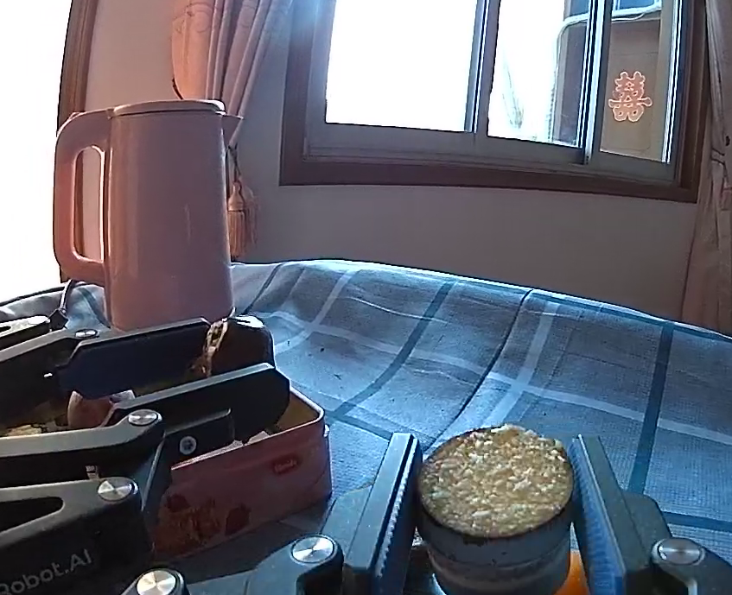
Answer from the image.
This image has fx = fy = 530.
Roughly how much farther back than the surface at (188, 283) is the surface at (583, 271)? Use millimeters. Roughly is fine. Depth difference is 1302 mm.
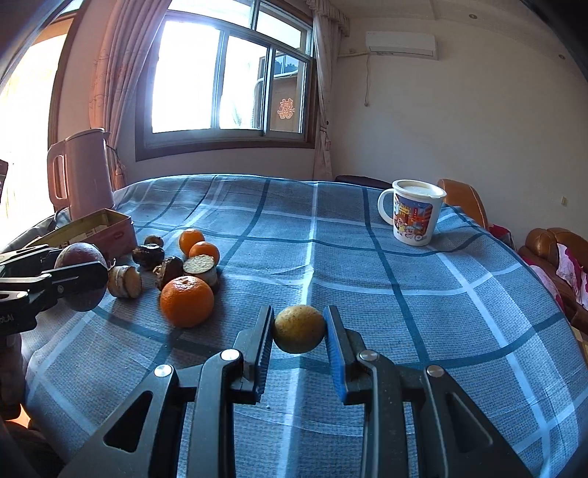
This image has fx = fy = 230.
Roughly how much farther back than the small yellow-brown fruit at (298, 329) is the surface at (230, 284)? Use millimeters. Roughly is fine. Depth difference is 128 mm.
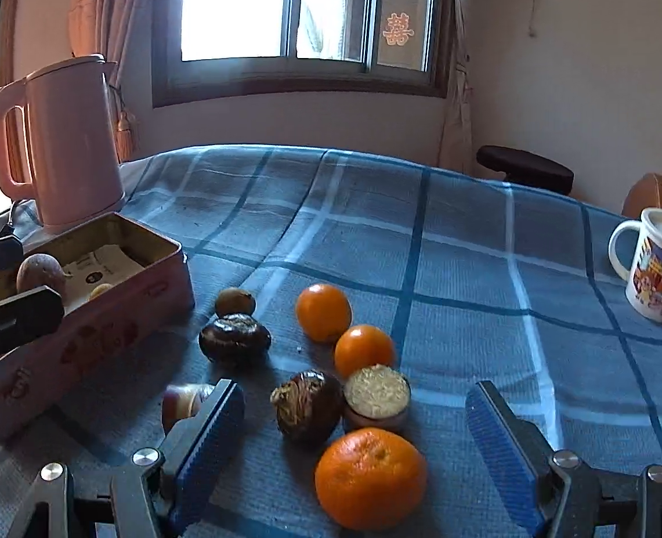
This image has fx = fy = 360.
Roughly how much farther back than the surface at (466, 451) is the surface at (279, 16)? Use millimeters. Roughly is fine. Depth difference is 1086 mm.
